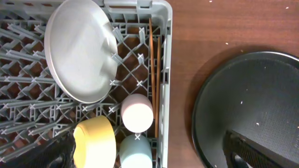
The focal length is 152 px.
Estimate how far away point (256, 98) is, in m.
0.384
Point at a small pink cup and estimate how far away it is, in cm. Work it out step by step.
Position in the image: (137, 112)
Edges: (121, 116), (152, 110)
Apparent size = sqrt((152 - 121)**2 + (116 - 110)**2) = 32 px
True size ~ 5.8 cm
Depth = focal length * true size / apparent size = 152 * 5.8 / 32 = 27.6 cm
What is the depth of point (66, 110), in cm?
38.2
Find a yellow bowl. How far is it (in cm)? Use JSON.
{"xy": [96, 144], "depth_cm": 27.1}
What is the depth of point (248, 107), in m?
0.384
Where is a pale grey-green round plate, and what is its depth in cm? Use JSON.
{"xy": [80, 51], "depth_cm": 27.6}
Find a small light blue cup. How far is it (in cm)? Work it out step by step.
Position in the image: (136, 151)
Edges: (119, 151), (151, 151)
Apparent size = 151 - 119 = 32 px
True size ~ 6.6 cm
Depth = focal length * true size / apparent size = 152 * 6.6 / 32 = 31.3 cm
